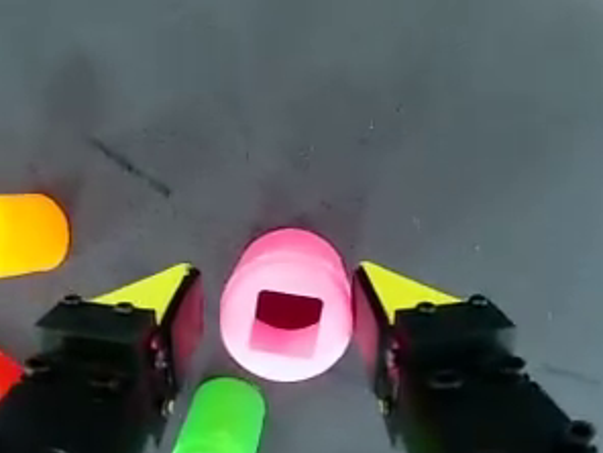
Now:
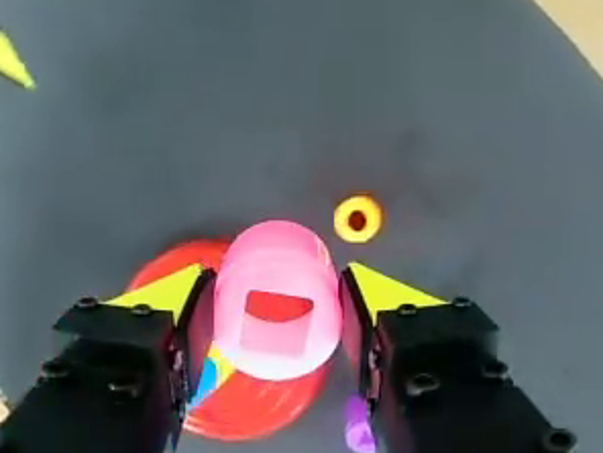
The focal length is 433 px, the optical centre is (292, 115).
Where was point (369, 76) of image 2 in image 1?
[6, 2]
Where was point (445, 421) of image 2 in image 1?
on the gripper
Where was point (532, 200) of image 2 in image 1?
[330, 95]
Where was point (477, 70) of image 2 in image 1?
out of view
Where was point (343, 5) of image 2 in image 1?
out of view
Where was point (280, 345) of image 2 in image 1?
moved
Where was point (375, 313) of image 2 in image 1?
on the gripper
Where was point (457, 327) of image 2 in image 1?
on the gripper
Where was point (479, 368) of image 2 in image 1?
on the gripper
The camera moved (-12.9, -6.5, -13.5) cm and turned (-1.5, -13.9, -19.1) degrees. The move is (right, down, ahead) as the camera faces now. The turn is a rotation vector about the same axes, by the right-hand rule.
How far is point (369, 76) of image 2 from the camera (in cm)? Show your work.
Match in image 1: (6, 2)
Lens distortion: too large to triangulate
Estimated depth ~ 33.1 cm
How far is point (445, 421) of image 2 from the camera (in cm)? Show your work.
Match in image 1: it moves with the camera, so can't triangulate
Estimated depth ~ 6.0 cm
